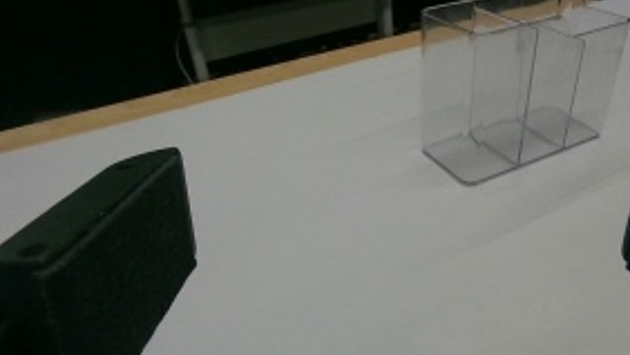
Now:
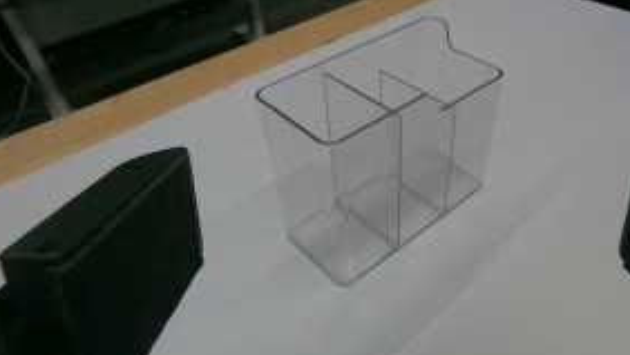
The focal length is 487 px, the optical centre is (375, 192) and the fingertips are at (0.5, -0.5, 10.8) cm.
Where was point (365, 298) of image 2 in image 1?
[485, 195]
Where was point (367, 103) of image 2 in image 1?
[506, 21]
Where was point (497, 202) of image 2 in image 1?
[613, 148]
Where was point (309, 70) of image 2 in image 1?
[462, 5]
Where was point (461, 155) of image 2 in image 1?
[581, 114]
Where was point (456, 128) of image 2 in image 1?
[581, 71]
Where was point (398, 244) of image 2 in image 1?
[519, 164]
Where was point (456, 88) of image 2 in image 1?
[586, 25]
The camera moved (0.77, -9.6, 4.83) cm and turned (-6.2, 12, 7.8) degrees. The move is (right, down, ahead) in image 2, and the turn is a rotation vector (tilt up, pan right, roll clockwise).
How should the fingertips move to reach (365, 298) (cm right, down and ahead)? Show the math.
Same point in image 1: (485, 195)
Lens distortion: small
Corrected for the turn = (485, 195) rotated by (6.2, -12, -7.8) degrees = (378, 135)
Shift in y = 135 - 298 = -163 px
Pixels from centre = 135 - 192 = -57 px
Depth = (focal length × move down - pixels from centre × move ahead) / shift = (487 × (-9.6) - (-57) × 4.83) / (-163) = (-4675.2 - (-275.31)) / (-163) = -4399.89 / (-163) = 27.0 cm
Right of the camera = (x - centre x) × depth / focal length = (365 - 375) × 27.0 / 487 = -0.6 cm
Down from the camera = (y - centre y) × depth / focal length = (298 - 192) × 27.0 / 487 = 5.9 cm
Offset = (right, down, depth) - fingertips = (-0.6, 5.9, 27.0) - (0.5, -0.5, 10.8) = (-1.1, 6.4, 16.2) cm
Between the fingers? no
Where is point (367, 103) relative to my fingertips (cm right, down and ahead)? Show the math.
Same point in image 1: (506, 21)
Lens distortion: small
Corrected for the turn = (506, 21) rotated by (6.2, -12, -7.8) degrees = (377, -45)
Shift in y = -45 - 103 = -148 px
Pixels from centre = -45 - 192 = -237 px
Depth = (focal length × move down - pixels from centre × move ahead) / shift = (487 × (-9.6) - (-237) × 4.83) / (-148) = (-4675.2 - (-1144.71)) / (-148) = -3530.49 / (-148) = 23.9 cm
Right of the camera = (x - centre x) × depth / focal length = (367 - 375) × 23.9 / 487 = -0.4 cm
Down from the camera = (y - centre y) × depth / focal length = (103 - 192) × 23.9 / 487 = -4.4 cm
Offset = (right, down, depth) - fingertips = (-0.4, -4.4, 23.9) - (0.5, -0.5, 10.8) = (-0.9, -3.9, 13.1) cm
Between the fingers? no
